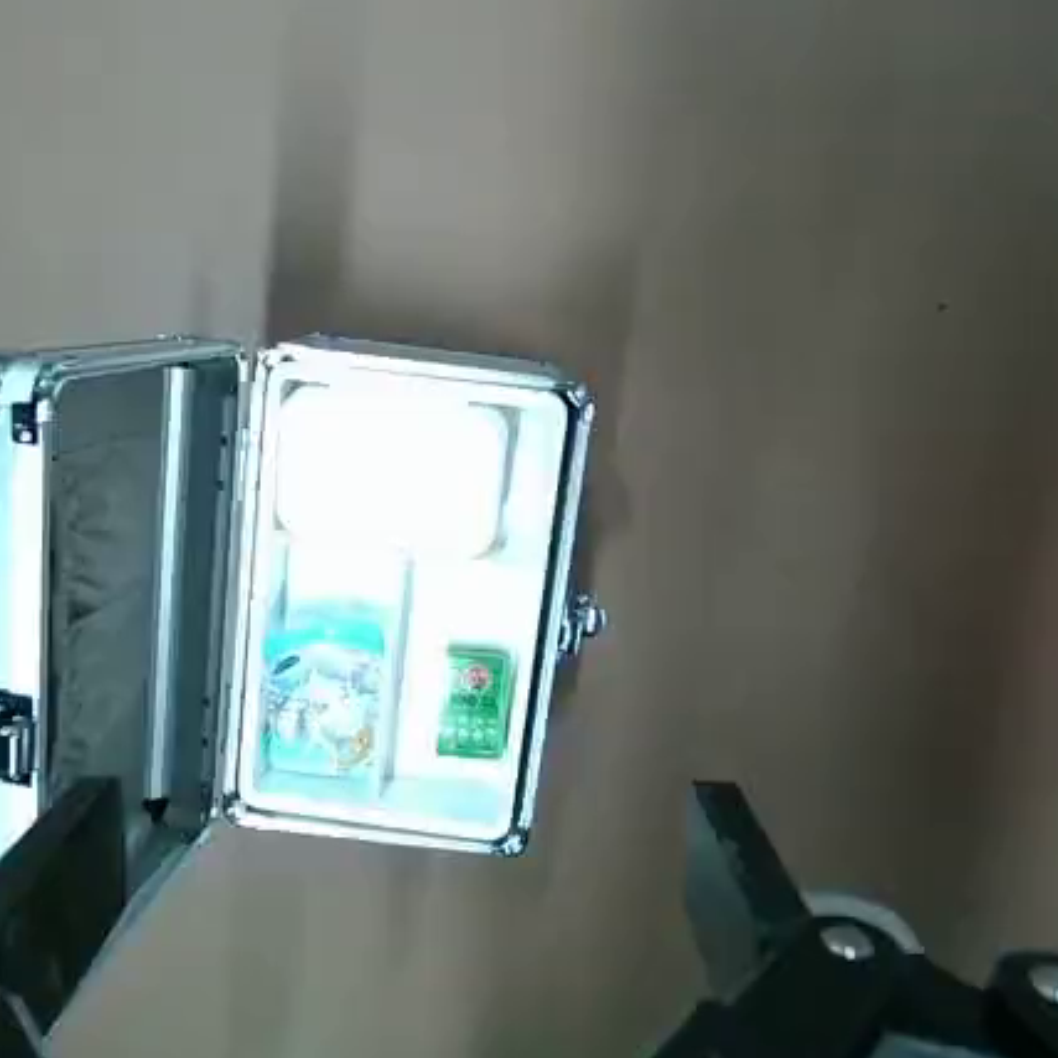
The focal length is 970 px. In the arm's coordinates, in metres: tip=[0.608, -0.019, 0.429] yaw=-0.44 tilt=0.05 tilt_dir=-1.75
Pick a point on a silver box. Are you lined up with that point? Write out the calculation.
Silver box: at (263, 588)
Spot straight below the gripper: (448, 474)
Gap right in the picture ≈ -0.093 m
Gap up in the picture ≈ -0.058 m
Picture right, in the arm's axes = (cos(yaw), sin(yaw)) = (cos(-0.44), sin(-0.44)) = (0.905, -0.426)
Picture up, in the arm's axes = (-sin(yaw), cos(yaw)) = (0.426, 0.905)
Move = gap right × picture right + gap up × picture up = -0.093 × (0.905, -0.426) + (-0.058) × (0.426, 0.905) = (-0.109, -0.013) m
Goal = tip + move = (0.608, -0.019) + (-0.109, -0.013) = (0.499, -0.032) m
Distance to move = √((-0.109)² + (-0.013)²) = 0.110 m
Lined up (within 0.02 m)? 0.110 ≥ 0.02, so no
